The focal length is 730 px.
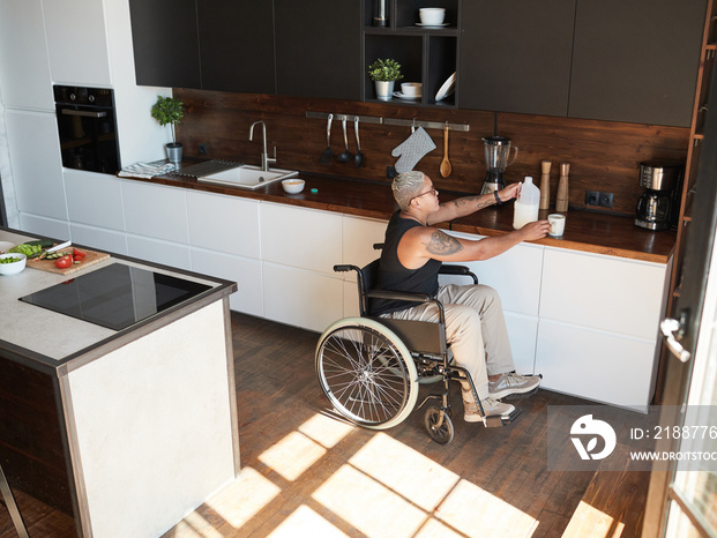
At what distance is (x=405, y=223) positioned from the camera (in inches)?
126

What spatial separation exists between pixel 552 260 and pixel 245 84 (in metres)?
2.11

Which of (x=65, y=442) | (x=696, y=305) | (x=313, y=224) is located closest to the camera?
(x=696, y=305)

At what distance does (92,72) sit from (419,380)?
293 centimetres

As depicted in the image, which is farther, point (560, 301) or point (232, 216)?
point (232, 216)

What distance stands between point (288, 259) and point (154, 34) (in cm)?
170

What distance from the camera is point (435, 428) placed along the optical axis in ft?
10.6

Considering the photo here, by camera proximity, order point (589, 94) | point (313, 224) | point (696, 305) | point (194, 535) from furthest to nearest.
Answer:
point (313, 224)
point (589, 94)
point (194, 535)
point (696, 305)

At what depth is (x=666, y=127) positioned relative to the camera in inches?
137

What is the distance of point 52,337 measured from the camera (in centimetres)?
236

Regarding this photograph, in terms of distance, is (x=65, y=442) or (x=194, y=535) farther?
(x=194, y=535)

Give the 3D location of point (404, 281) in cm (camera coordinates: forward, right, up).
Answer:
(323, 20, -5)

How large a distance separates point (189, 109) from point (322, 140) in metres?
1.06

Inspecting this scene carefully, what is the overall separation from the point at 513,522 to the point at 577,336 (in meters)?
1.04

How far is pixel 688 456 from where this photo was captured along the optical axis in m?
1.82

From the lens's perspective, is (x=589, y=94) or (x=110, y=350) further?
(x=589, y=94)

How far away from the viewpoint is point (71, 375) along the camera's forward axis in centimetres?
224

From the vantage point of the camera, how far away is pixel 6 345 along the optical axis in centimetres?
231

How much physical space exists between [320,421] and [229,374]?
74cm

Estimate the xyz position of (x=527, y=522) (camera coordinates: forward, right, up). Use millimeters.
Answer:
(2772, 641, -963)

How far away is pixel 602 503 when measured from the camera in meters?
2.86

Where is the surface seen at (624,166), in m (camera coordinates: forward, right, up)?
(3.64, 1.33, 0.51)

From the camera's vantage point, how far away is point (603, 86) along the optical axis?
3319mm
